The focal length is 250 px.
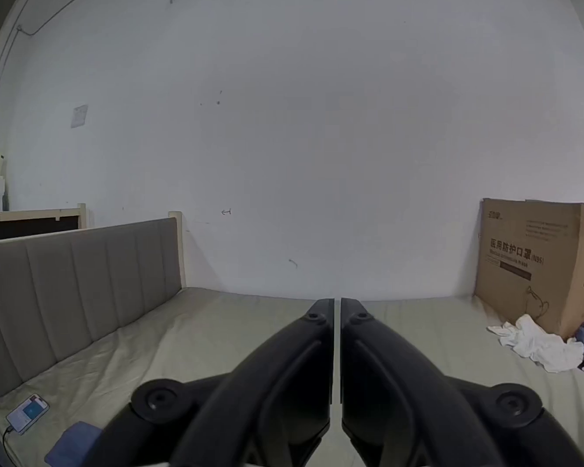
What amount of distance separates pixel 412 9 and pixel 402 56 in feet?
1.185

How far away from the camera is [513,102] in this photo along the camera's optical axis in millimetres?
825

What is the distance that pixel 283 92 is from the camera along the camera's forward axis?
41.49 inches

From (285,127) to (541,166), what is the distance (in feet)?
4.716

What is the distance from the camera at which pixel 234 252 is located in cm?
121.5

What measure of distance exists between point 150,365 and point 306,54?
1.397m

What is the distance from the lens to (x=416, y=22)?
0.860 metres

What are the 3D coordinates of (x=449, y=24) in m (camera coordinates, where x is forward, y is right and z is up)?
(0.818, 0.819, 1.130)

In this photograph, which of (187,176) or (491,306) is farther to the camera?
(187,176)

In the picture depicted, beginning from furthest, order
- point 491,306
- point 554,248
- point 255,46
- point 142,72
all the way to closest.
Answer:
point 142,72, point 255,46, point 491,306, point 554,248

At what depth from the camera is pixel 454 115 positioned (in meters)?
0.919

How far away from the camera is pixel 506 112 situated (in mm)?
848

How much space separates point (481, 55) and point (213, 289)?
1925 mm

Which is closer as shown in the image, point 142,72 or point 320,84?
point 320,84

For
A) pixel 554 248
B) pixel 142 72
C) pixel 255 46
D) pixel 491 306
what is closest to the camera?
pixel 554 248

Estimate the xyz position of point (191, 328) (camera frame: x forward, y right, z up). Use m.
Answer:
(0.849, -0.377, -0.352)

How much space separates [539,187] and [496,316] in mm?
800

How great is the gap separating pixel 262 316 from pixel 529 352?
3.157ft

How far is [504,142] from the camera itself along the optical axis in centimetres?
88.2

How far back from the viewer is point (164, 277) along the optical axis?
1.075 metres

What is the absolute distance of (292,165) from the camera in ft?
3.610

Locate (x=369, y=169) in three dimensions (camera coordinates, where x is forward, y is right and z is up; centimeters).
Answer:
(104.1, 34.4, 28.2)
